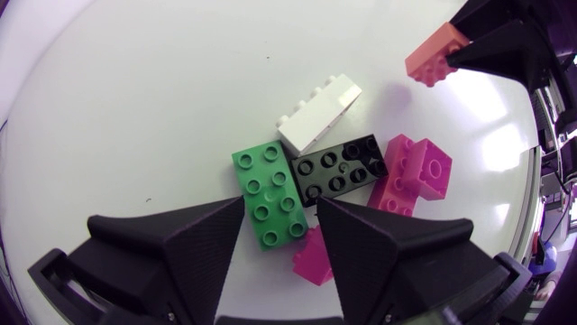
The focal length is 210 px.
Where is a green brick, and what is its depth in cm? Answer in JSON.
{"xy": [261, 165], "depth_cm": 12.3}
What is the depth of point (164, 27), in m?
0.18
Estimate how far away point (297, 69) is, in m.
0.17
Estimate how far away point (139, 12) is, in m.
0.19
